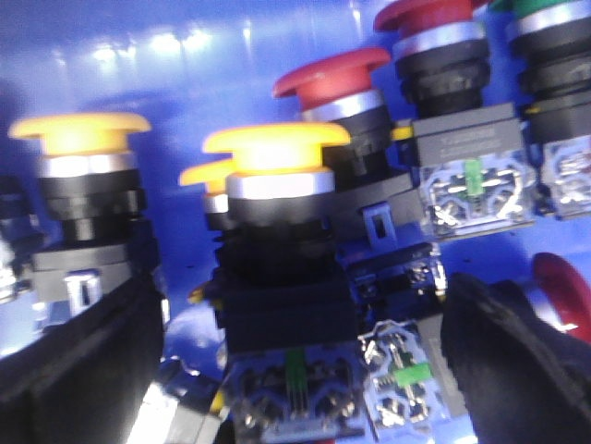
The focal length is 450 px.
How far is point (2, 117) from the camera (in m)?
0.161
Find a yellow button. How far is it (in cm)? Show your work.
Location: (85, 133)
Endpoints: (79, 114), (81, 154)
Size in pixels = √((81 - 79)² + (154 - 114)²) = 40 px
Actual size ≈ 1.2 cm
Distance = focal length × actual size / size in pixels = 450 × 1.2 / 40 = 13.5 cm
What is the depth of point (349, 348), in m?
0.113
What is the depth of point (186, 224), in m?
0.165
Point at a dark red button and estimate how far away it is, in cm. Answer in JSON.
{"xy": [565, 287], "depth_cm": 14.1}
